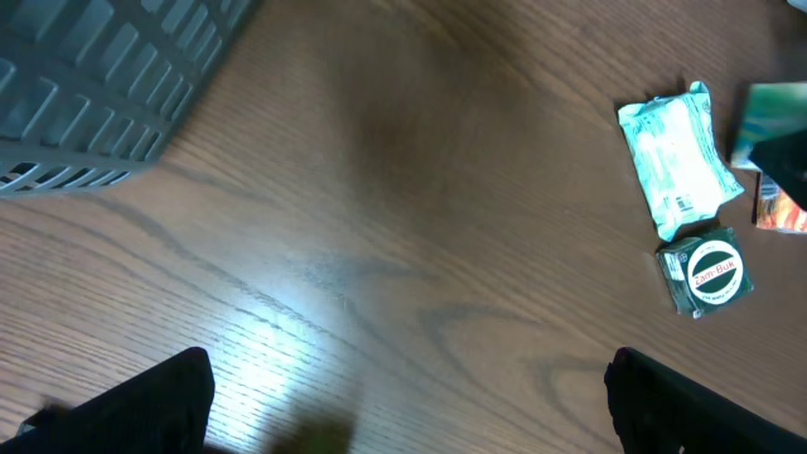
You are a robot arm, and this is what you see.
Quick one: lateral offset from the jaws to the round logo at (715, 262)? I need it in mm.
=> 270 to the right
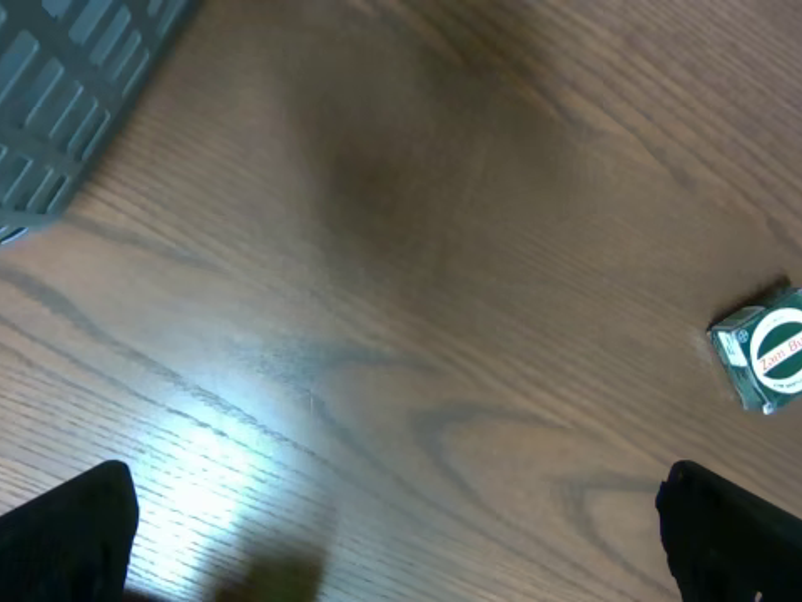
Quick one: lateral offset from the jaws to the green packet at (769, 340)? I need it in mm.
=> 245 to the right
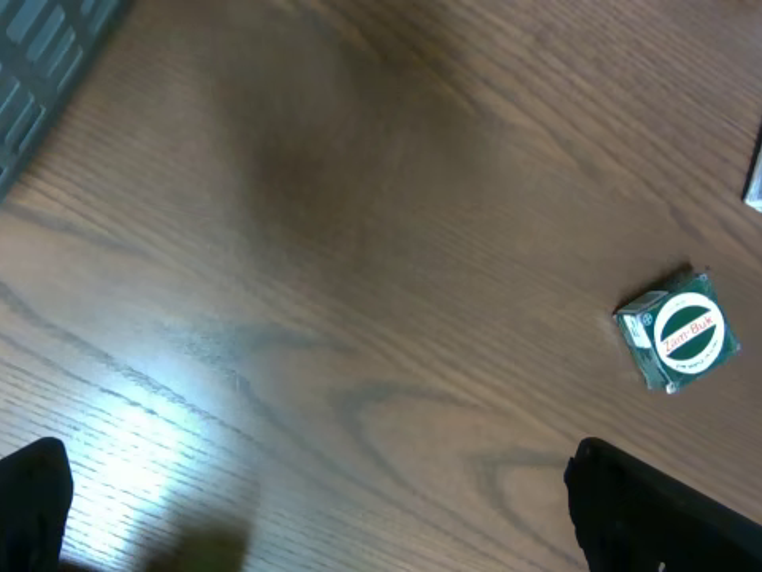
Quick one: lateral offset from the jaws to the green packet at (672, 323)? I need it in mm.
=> 245 to the right
